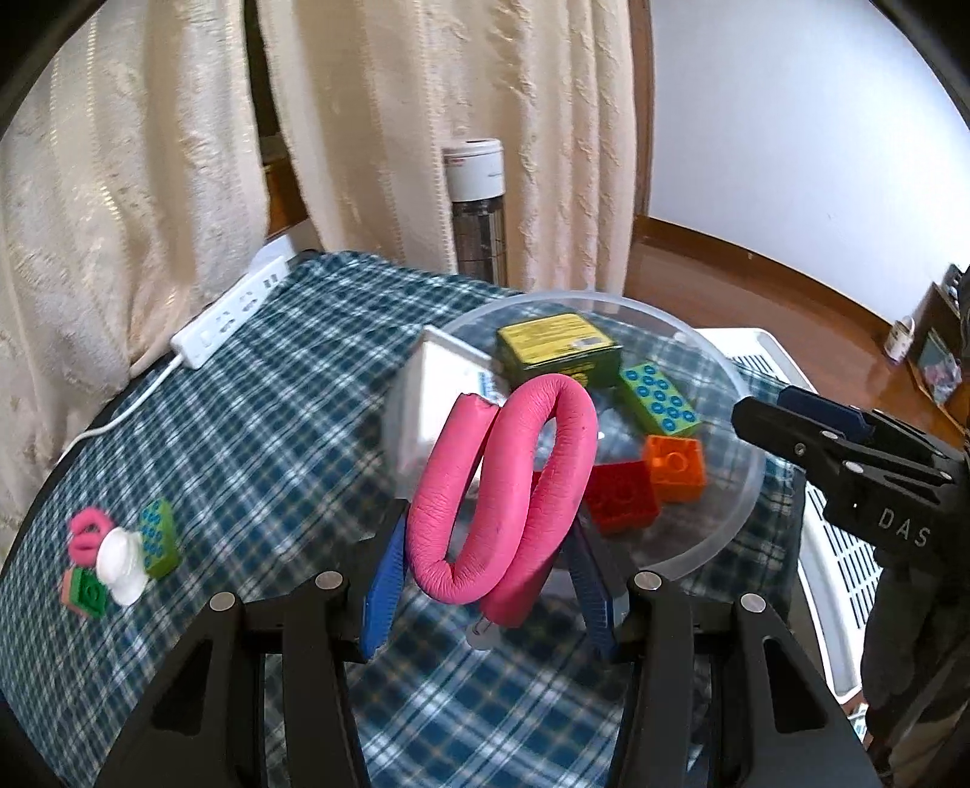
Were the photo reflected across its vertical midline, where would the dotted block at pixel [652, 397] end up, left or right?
left
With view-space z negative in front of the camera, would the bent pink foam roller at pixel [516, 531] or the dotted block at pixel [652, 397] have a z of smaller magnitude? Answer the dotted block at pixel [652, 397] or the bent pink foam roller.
the bent pink foam roller
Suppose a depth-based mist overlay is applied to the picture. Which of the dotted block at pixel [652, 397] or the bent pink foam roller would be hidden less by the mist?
the bent pink foam roller
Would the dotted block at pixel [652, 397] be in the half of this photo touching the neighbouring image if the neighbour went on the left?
no
